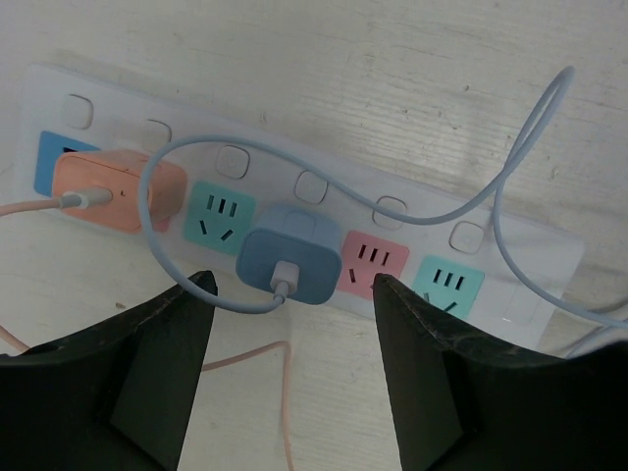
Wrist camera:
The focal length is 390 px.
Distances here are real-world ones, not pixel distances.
Point (264, 26) and point (320, 26) sit about 3 centimetres from each other.
From where the picture was taken, point (581, 82) is about 20 centimetres away.
Measured in 3D, the distance from point (581, 82) to point (179, 104) is 21 centimetres.
Along the camera's viewing axis, point (320, 26) is 20 centimetres out.
Point (399, 408) lies at roughly 11 centimetres from the camera.
The camera depth at point (264, 26) is 21 centimetres.
Along the camera's viewing axis, point (179, 104) is 19 centimetres out.
